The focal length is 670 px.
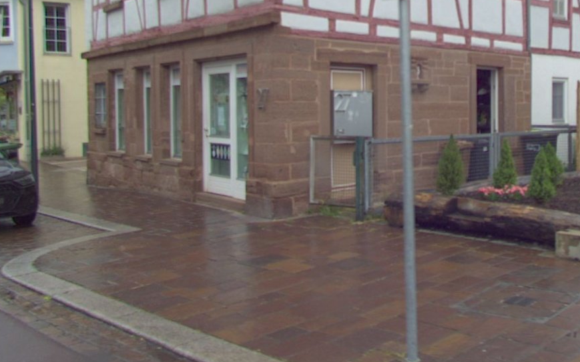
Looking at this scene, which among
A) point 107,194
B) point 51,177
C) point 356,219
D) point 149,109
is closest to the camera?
point 356,219

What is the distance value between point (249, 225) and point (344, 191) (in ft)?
5.30

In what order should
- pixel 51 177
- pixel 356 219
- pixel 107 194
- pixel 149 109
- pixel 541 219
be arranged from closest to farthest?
pixel 541 219, pixel 356 219, pixel 149 109, pixel 107 194, pixel 51 177

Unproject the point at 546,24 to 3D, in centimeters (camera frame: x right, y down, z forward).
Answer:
(633, -375, 1557)

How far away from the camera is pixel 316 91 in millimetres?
9790

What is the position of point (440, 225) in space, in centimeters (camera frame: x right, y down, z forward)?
(196, 57, 855)

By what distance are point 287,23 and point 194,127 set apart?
3.01m

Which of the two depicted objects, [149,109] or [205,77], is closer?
[205,77]

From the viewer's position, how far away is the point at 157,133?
12995 millimetres

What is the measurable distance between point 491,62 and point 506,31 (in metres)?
0.86

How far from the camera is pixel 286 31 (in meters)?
9.42

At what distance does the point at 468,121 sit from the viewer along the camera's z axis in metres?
12.0

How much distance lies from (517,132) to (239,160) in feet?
15.4

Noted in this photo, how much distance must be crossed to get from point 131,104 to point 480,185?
782 cm

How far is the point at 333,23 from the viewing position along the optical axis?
9951 mm

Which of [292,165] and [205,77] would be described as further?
[205,77]

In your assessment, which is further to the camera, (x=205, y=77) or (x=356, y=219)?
(x=205, y=77)

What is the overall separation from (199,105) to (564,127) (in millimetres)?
8149

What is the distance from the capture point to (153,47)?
1290 cm

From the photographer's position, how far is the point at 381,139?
9.02 metres

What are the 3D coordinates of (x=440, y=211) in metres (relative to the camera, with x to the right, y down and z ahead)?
(1.80, 0.36, 7.84)

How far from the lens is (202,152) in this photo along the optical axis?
11.7 m

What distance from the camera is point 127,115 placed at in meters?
14.3
